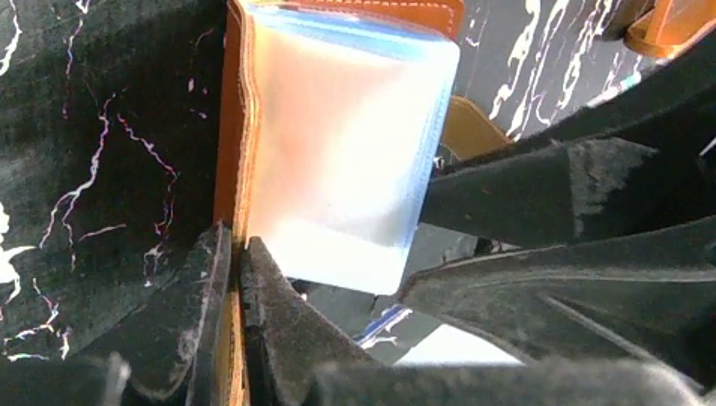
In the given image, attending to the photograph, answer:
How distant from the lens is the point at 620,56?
0.564m

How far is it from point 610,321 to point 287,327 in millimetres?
133

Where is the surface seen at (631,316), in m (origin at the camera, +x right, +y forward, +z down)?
(0.073, 0.196, 0.031)

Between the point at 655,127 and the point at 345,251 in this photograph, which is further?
the point at 345,251

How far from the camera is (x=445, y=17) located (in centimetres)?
21.3

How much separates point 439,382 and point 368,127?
171mm

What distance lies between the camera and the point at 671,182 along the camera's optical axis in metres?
0.210

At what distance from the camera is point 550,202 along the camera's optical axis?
0.701ft

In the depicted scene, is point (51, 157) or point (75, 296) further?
point (75, 296)

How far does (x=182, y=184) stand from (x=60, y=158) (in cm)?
5.0

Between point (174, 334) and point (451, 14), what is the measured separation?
0.160 meters

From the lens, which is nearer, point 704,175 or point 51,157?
point 51,157

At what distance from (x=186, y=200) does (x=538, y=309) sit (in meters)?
0.114

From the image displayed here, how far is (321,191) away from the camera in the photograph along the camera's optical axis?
21.2cm

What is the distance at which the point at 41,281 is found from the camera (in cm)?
18.1

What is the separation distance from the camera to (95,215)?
0.186 metres

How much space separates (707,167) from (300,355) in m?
0.166

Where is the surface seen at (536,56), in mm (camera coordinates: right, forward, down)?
(106, 414, -90)

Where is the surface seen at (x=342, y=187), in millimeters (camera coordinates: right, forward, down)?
(-6, 211, -5)

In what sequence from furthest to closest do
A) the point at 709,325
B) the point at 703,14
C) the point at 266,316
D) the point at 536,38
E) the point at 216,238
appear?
1. the point at 703,14
2. the point at 536,38
3. the point at 709,325
4. the point at 216,238
5. the point at 266,316

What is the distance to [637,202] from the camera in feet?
0.699

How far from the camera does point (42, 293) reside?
18.3cm

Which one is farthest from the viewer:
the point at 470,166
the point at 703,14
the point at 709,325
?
the point at 703,14
